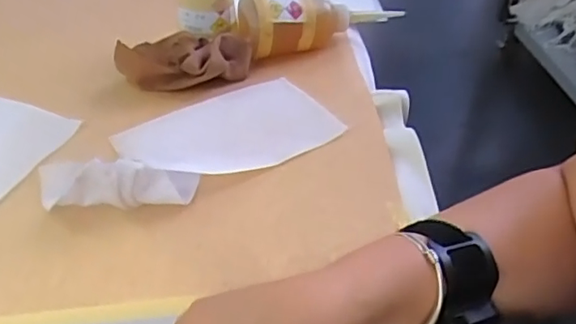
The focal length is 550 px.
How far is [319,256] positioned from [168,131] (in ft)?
0.561

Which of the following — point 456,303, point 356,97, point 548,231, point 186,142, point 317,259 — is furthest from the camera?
point 356,97

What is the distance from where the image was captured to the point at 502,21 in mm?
2005

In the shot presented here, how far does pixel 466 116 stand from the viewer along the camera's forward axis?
1.837 metres

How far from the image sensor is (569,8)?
6.042 feet

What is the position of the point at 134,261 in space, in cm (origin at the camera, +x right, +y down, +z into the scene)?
(-10.9, 7.0, 39.2)

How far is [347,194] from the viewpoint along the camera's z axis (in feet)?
1.450

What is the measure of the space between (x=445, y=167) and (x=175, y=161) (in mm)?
1523

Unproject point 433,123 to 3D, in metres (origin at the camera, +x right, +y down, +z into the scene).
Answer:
(0.483, -0.128, 1.833)

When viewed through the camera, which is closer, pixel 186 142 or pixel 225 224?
pixel 225 224

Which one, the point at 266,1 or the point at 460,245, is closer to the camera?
the point at 460,245

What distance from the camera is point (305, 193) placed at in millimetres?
438

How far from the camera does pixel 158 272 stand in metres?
0.383

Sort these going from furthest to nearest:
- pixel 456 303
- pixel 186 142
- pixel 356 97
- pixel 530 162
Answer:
pixel 530 162 > pixel 356 97 > pixel 186 142 > pixel 456 303

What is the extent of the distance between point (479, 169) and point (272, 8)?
1489 mm

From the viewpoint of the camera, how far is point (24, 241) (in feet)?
1.320

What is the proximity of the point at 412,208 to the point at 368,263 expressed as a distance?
139mm

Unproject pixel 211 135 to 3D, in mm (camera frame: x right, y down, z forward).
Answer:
(-66, -23, 479)

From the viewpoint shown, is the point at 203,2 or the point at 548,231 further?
the point at 203,2

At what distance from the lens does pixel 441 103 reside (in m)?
1.829

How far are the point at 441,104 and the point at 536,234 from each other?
154.4 centimetres

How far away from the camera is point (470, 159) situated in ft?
6.115

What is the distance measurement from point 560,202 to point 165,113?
0.331m
